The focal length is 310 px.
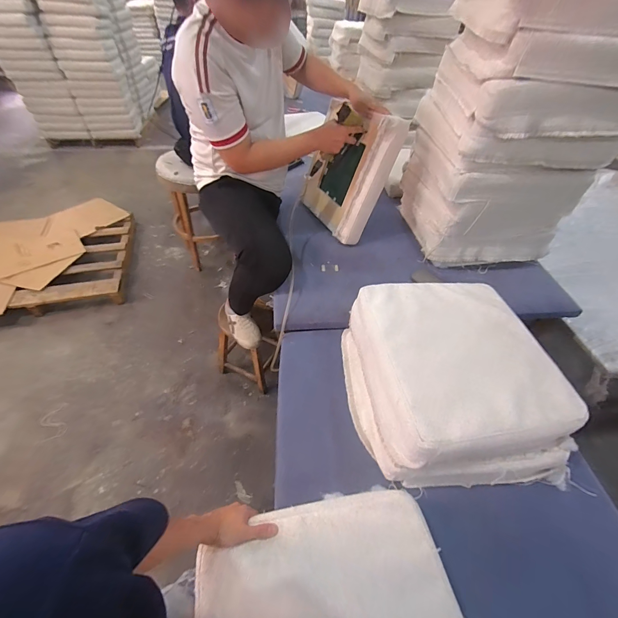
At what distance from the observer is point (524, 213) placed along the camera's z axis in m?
1.007

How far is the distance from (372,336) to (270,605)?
0.545 m

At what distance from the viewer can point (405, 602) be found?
1.626 feet

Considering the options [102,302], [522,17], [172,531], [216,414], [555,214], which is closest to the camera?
[172,531]

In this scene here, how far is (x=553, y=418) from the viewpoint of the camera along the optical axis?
639 mm

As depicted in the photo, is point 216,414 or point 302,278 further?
point 216,414

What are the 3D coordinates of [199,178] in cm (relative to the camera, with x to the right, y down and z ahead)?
(-39.7, -47.0, 110.8)

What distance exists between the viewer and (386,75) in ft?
5.648

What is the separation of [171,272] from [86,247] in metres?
0.537

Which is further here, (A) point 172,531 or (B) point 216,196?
(B) point 216,196

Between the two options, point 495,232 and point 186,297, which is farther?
point 186,297

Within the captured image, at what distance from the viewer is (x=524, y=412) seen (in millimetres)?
640

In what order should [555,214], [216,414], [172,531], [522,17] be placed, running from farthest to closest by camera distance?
[216,414] → [555,214] → [522,17] → [172,531]

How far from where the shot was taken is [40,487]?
1.156m

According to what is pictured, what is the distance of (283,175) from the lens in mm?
1196

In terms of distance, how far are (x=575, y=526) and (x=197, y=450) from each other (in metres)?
1.296

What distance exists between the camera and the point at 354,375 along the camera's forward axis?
863 mm

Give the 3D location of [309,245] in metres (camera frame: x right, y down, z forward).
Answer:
(0.004, -0.252, 1.214)

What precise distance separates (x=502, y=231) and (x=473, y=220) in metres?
0.137

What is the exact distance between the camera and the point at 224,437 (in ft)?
4.635

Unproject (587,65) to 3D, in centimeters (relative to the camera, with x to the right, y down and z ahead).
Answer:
(64.4, -56.3, 70.9)

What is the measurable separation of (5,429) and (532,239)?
2255 mm

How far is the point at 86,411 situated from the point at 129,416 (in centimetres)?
20.6
